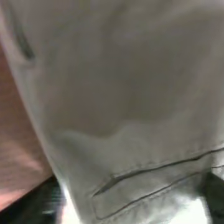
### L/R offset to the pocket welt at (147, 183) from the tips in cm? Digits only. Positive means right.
0.8

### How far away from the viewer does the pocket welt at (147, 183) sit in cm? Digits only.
9.8

